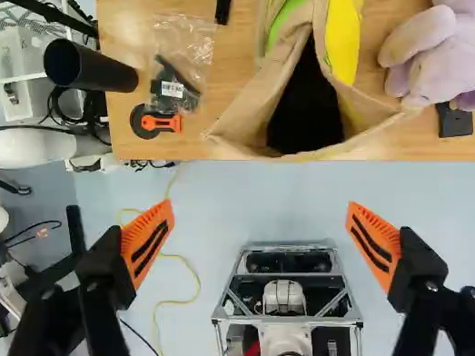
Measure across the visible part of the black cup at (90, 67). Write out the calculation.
Physical size ≈ 8.0 cm
Endpoints: (82, 89), (97, 51)
Size in the image = √((97 − 82)² + (89 − 51)²) = 41 px
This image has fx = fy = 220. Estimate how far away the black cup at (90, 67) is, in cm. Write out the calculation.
Distance from the camera = focal length × physical size / size in the image = 220 × 8.0 / 41 = 42.9 cm
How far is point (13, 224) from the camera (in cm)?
150.8
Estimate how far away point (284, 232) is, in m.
1.270
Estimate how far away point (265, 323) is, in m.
0.693
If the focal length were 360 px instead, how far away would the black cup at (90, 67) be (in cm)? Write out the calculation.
Distance from the camera = focal length × physical size / size in the image = 360 × 8.0 / 41 = 70.2 cm
